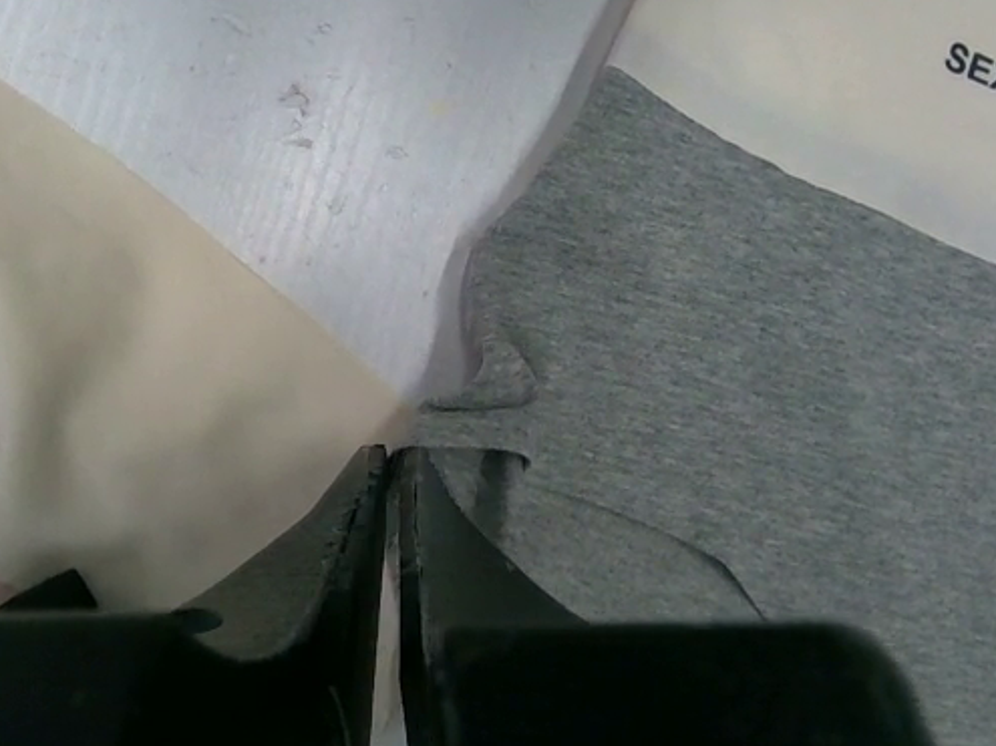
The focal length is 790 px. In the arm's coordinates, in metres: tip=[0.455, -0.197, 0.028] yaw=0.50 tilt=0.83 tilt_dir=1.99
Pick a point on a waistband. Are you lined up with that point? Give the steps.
Waistband: at (832, 65)
Going straight down, the gripper lands at: (395, 450)
Gap right in the picture ≈ 0.094 m
Gap up in the picture ≈ 0.082 m
Picture right, in the arm's axes = (cos(yaw), sin(yaw)) = (cos(0.50), sin(0.50)) = (0.878, 0.479)
Picture up, in the arm's axes = (-sin(yaw), cos(yaw)) = (-0.479, 0.878)
Move = gap right × picture right + gap up × picture up = 0.094 × (0.878, 0.479) + 0.082 × (-0.479, 0.878) = (0.043, 0.117) m
Target = tip + move = (0.455, -0.197) + (0.043, 0.117) = (0.498, -0.080) m
Length of the move = √(0.043² + 0.117²) = 0.125 m
Lined up (within 0.02 m)? 0.125 ≥ 0.02, so no
